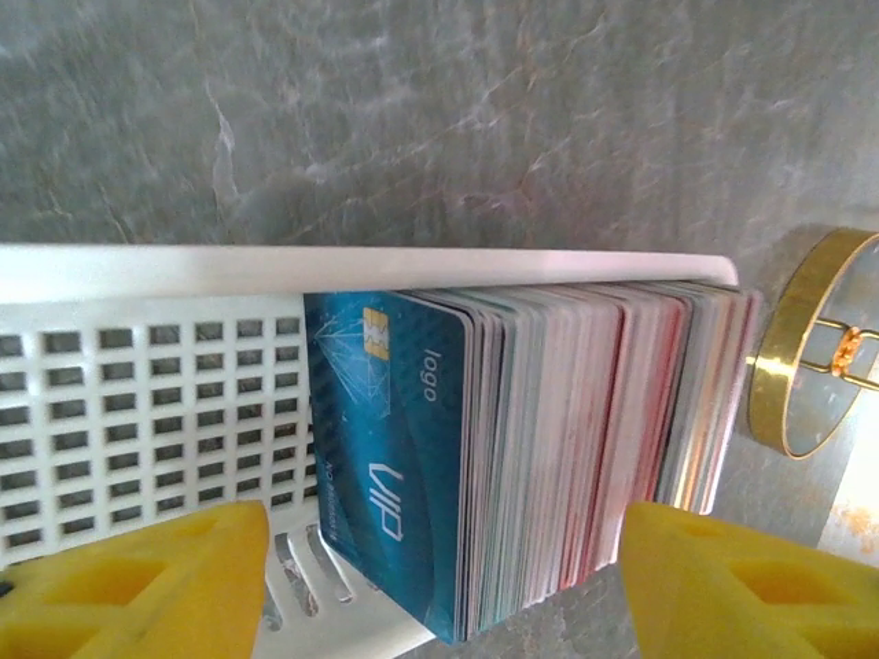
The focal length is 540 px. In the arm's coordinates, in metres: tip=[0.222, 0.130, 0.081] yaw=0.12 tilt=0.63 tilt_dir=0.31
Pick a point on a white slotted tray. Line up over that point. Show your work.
White slotted tray: pixel (154, 367)
Going straight down, the gripper lands at: (308, 394)
Error right in the image ≈ -0.034 m
Error up in the image ≈ 0.014 m
Image right, in the arm's axes = (cos(yaw), sin(yaw)) = (cos(0.12), sin(0.12)) = (0.993, 0.120)
Image up, in the arm's axes = (-sin(yaw), cos(yaw)) = (-0.120, 0.993)
Move = error right × image right + error up × image up = -0.034 × (0.993, 0.120) + 0.014 × (-0.120, 0.993) = (-0.035, 0.010) m
Target = tip + move = (0.222, 0.130) + (-0.035, 0.010) = (0.187, 0.140) m
Length of the move = √((-0.035)² + 0.010²) = 0.036 m
Lined up to begin with (within 0.02 m)? 0.036 ≥ 0.02, so no
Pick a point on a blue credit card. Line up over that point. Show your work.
Blue credit card: pixel (386, 350)
Going straight down, the gripper lands at: (308, 394)
Error right in the image ≈ 0.008 m
Error up in the image ≈ 0.019 m
Image right, in the arm's axes = (cos(yaw), sin(yaw)) = (cos(0.12), sin(0.12)) = (0.993, 0.120)
Image up, in the arm's axes = (-sin(yaw), cos(yaw)) = (-0.120, 0.993)
Move = error right × image right + error up × image up = 0.008 × (0.993, 0.120) + 0.019 × (-0.120, 0.993) = (0.006, 0.020) m
Target = tip + move = (0.222, 0.130) + (0.006, 0.020) = (0.228, 0.150) m
Length of the move = √(0.006² + 0.020²) = 0.021 m
Lined up to begin with (within 0.02 m)? 0.021 ≥ 0.02, so no
